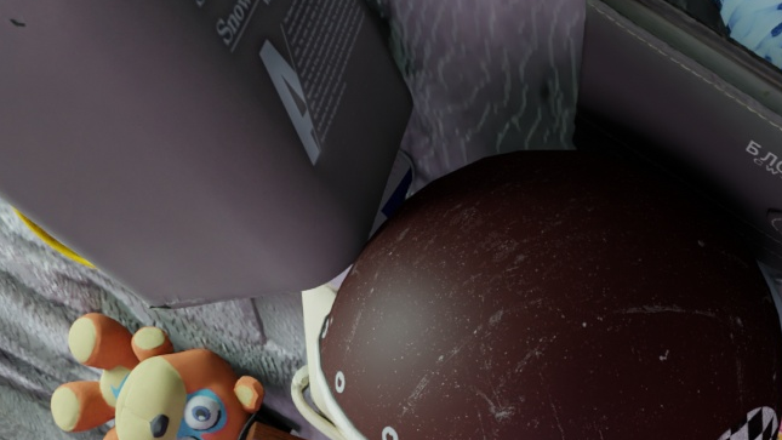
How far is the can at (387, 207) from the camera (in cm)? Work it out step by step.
Endpoints: (406, 153), (332, 290)
Real size ≈ 9.1 cm
Size in pixels = √((406 − 332)² + (290 − 153)²) = 156 px
Focal length ≈ 1110 px
Depth = focal length × real size / size in pixels = 1110 × 9.1 / 156 = 64.8 cm
